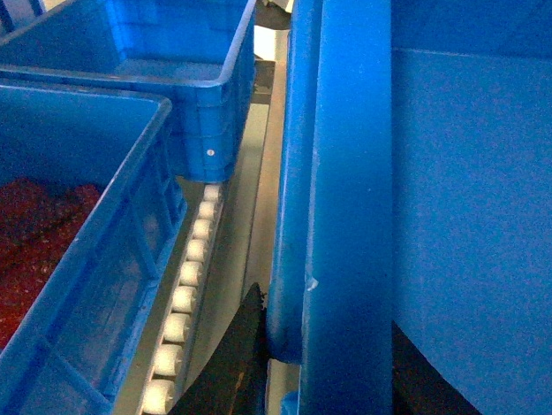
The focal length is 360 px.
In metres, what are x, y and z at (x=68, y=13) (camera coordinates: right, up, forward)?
(-0.369, 0.345, 0.646)

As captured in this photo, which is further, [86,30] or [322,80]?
[86,30]

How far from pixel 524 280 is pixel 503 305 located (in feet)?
0.08

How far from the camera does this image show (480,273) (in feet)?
0.74

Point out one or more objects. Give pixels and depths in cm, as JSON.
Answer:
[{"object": "blue crate", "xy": [80, 251], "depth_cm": 24.5}]

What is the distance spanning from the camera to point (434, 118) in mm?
260

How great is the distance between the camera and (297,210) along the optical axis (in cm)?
7.7

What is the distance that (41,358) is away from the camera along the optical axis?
210mm

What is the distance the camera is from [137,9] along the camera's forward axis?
0.75m

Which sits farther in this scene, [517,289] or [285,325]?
[517,289]

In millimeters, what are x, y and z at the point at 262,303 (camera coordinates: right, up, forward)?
(-3, -25, 92)

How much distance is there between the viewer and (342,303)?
0.213 feet

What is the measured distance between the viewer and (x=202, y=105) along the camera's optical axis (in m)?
0.43

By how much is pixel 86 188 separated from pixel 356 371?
487mm

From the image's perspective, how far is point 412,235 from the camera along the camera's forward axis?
23.3 centimetres

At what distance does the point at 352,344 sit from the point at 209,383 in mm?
27

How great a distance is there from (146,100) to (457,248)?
338mm

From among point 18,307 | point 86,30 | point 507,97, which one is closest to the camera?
point 507,97
